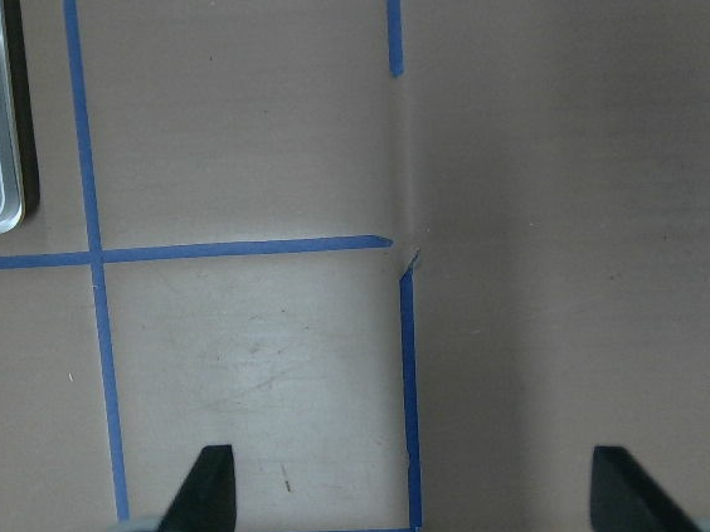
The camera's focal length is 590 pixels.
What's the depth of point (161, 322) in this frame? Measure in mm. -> Roughly 458 millimeters from the viewpoint.
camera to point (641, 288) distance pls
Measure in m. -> Depth: 0.442 meters.
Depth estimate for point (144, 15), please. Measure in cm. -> Roughly 42.8 centimeters.
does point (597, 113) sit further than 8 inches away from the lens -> yes
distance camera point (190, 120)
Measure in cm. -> Close to 43.7 centimeters.
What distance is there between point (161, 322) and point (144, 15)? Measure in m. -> Looks like 0.228 meters.
